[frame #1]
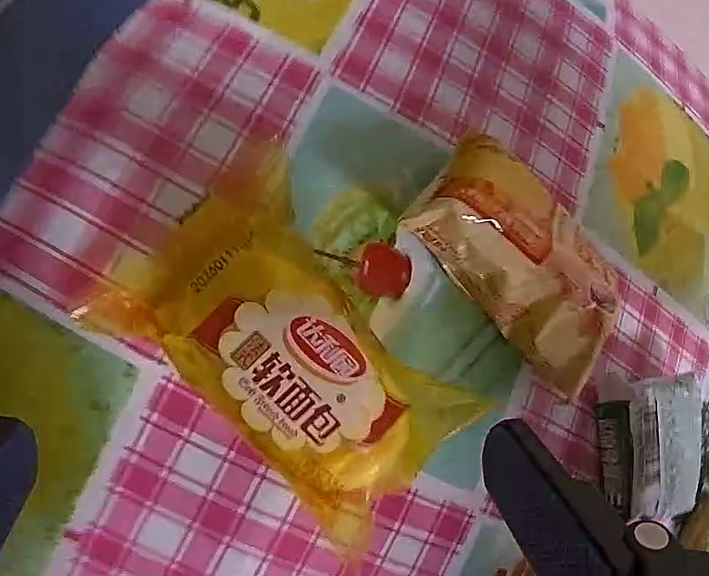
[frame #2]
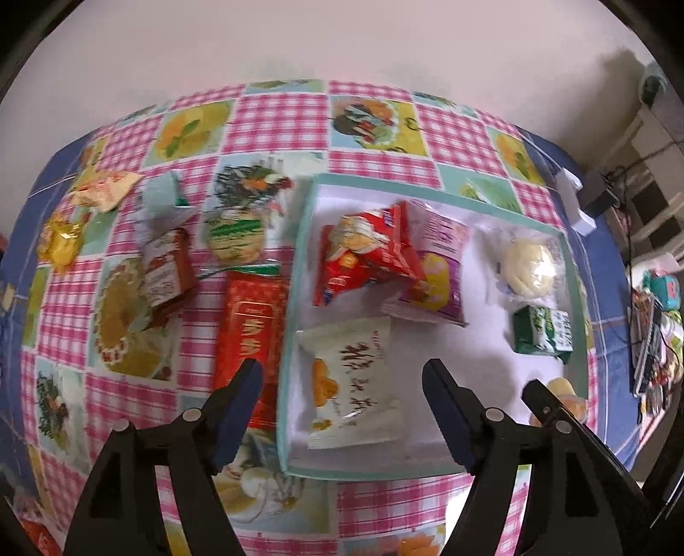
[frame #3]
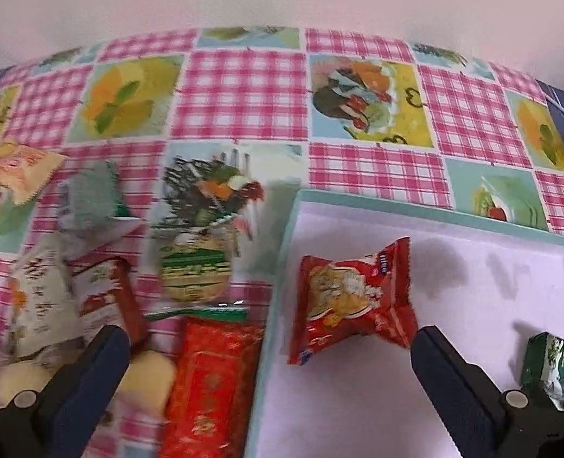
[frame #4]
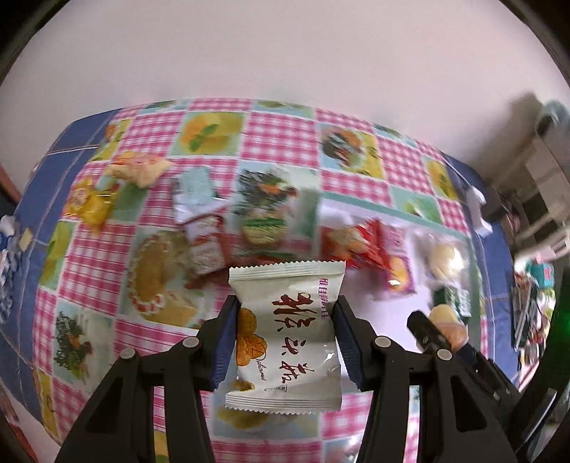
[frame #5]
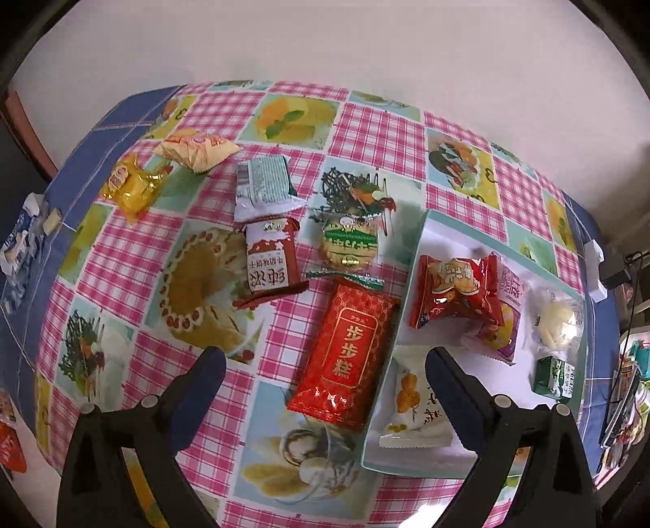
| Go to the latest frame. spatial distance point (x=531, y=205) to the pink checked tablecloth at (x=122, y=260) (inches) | 22 |
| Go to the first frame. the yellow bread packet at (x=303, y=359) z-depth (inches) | 5 |
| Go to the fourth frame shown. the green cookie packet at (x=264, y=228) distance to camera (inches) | 10 |
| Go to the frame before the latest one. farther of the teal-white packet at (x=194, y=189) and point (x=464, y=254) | point (x=464, y=254) |
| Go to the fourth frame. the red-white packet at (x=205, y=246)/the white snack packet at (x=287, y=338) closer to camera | white snack packet |
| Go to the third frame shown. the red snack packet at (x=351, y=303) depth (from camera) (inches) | 7 |
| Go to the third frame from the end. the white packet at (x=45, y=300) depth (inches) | 8 |
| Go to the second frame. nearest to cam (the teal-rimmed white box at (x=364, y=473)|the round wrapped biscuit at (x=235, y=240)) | teal-rimmed white box |
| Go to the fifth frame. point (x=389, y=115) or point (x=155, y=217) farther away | point (x=389, y=115) |
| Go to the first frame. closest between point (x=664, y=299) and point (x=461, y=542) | point (x=461, y=542) |
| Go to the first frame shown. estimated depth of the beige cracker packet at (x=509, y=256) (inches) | 6 |
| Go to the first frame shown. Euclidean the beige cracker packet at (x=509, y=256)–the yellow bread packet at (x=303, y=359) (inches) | 3 |
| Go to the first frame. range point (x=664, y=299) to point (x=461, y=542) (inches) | 6 |
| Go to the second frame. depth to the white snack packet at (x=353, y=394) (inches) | 6 |
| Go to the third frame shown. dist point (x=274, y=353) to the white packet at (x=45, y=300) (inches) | 7 |
